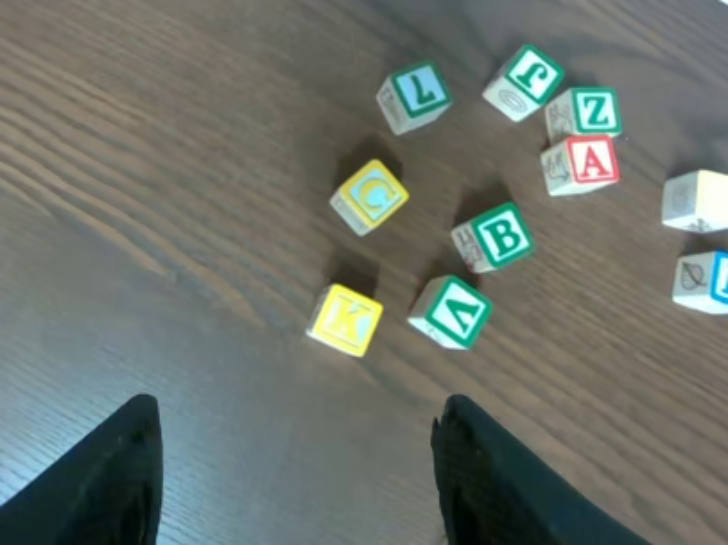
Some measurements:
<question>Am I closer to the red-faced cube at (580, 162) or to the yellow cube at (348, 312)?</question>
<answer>the yellow cube</answer>
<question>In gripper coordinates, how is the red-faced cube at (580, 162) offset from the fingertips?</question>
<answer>6.6 inches to the right, then 1.8 inches down, then 10.0 inches forward</answer>
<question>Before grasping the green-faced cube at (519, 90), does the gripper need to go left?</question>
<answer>no</answer>
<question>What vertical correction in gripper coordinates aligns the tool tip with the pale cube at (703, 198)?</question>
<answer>2.7 inches down</answer>
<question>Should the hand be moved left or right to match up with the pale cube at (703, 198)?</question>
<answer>right</answer>
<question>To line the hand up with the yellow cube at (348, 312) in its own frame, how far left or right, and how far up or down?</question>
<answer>1.1 inches to the right, then 4.2 inches down</answer>
